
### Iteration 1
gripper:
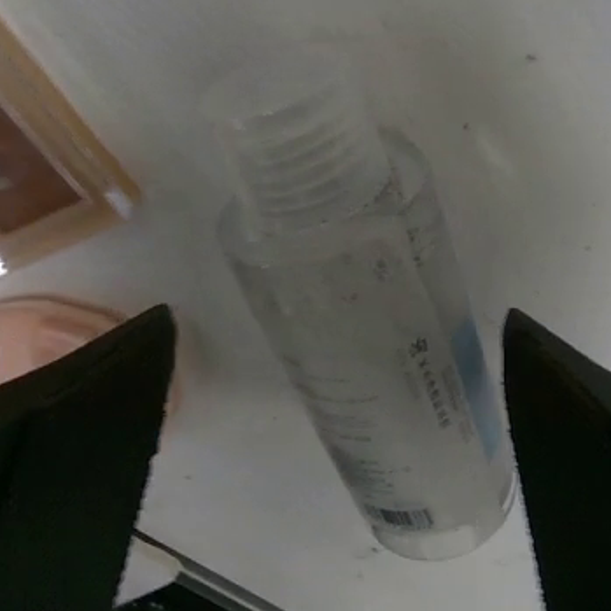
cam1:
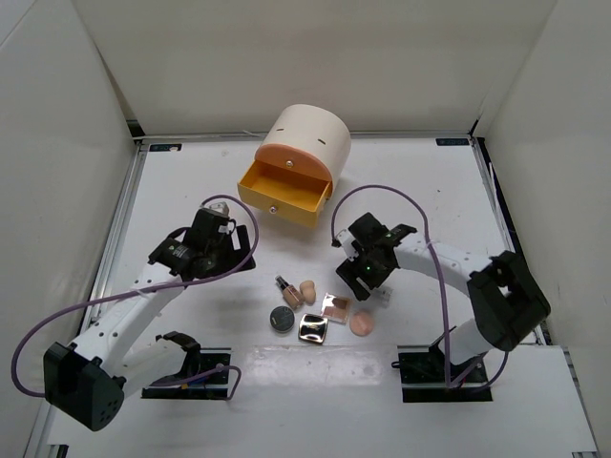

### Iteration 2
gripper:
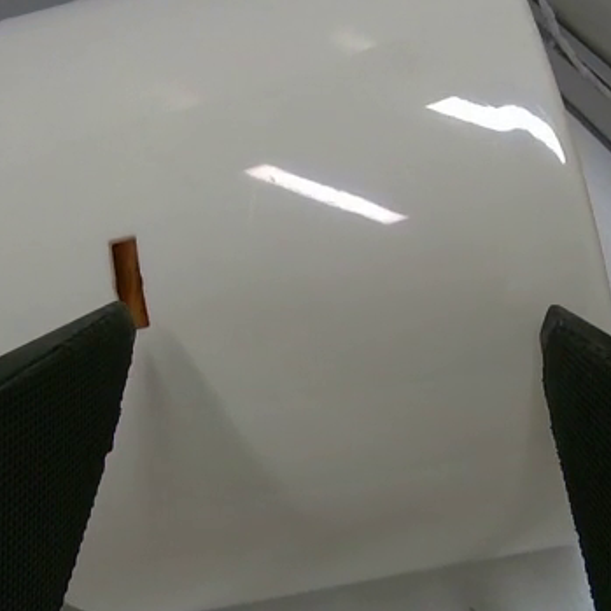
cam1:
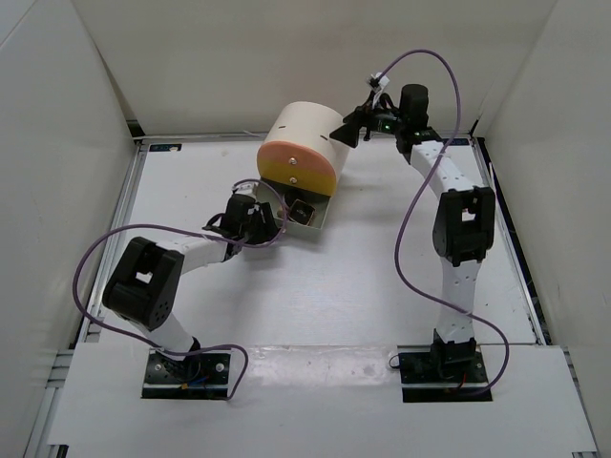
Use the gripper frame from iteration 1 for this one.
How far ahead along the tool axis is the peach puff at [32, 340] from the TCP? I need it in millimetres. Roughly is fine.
9 millimetres
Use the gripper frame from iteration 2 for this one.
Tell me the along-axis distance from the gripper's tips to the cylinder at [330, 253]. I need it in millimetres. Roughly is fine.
16 millimetres
